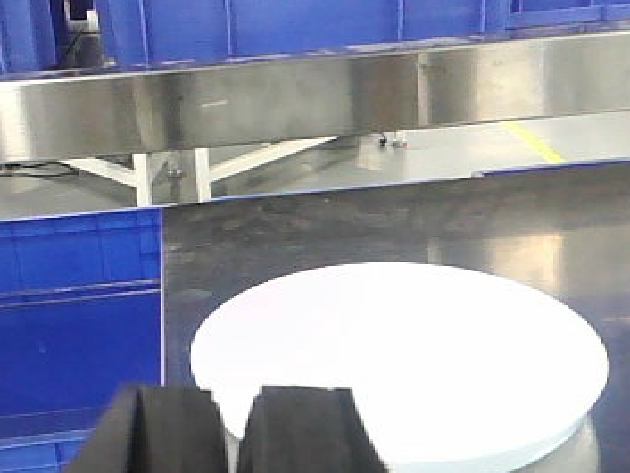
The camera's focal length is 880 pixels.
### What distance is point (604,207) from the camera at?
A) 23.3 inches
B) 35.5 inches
A

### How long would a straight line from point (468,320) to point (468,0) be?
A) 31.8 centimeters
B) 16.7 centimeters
A

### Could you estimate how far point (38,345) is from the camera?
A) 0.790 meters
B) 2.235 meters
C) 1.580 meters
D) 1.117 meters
D

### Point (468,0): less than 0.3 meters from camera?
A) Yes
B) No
B

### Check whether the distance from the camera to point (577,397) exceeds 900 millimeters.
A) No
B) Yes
A

